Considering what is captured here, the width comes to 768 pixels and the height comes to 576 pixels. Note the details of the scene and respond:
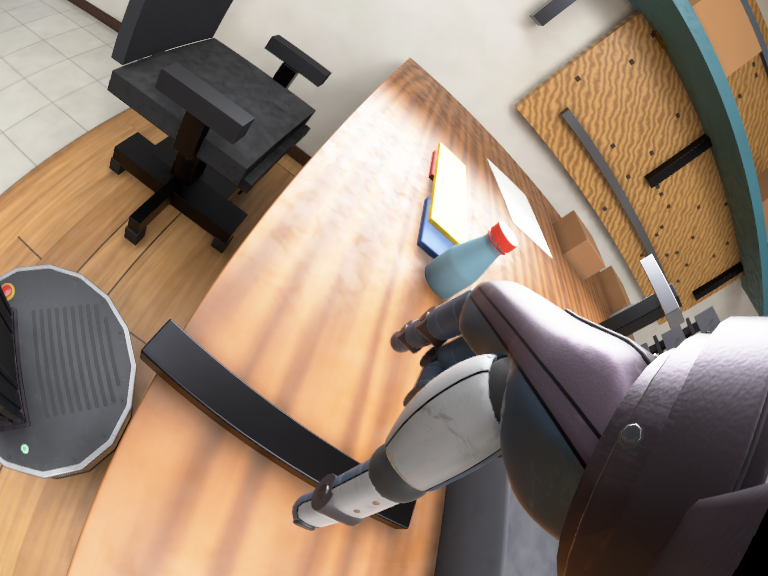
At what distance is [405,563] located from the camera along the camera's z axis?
25.3 cm

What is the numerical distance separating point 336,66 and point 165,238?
112.0cm

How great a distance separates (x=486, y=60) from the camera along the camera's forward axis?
4.342 ft

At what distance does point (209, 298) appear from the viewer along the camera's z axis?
26.7 centimetres

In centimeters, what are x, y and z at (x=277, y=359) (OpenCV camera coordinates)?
(-9.0, 6.1, 28.4)

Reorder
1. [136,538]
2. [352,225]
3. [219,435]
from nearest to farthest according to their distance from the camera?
[136,538], [219,435], [352,225]

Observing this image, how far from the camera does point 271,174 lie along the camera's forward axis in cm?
168.1

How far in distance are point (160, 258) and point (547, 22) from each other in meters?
1.78

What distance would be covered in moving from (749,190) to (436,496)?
1923 millimetres

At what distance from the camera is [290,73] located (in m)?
1.10

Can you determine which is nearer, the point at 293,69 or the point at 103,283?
the point at 103,283

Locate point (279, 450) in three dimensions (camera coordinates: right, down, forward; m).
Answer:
(-0.076, 0.118, 0.227)

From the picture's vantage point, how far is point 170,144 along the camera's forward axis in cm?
117.8

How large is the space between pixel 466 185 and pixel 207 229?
0.95 meters

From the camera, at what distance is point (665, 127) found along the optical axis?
1.21 meters

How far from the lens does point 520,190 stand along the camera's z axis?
124.6 cm

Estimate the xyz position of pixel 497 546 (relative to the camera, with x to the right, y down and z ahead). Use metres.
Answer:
(0.099, 0.225, 0.237)

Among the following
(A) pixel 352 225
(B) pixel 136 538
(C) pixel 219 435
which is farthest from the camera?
(A) pixel 352 225

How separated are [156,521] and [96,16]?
2.75 meters

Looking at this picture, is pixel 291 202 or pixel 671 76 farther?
pixel 671 76

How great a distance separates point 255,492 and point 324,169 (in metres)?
0.40

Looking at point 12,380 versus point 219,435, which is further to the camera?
point 12,380

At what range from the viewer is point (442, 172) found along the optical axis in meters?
0.70
